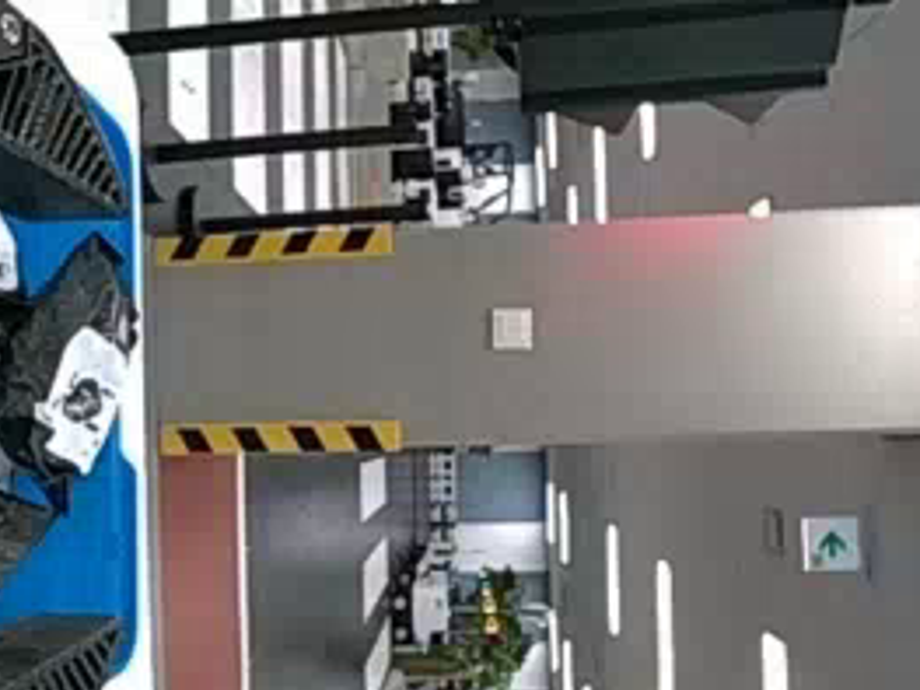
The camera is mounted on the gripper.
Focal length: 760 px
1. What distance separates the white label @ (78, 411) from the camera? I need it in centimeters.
Roughly 38.9 centimeters
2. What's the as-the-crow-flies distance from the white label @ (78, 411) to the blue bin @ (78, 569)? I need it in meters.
Roughly 0.105 meters
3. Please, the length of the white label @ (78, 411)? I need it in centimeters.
Roughly 6.7 centimeters
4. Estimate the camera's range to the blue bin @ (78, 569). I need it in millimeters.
Roughly 437 millimeters
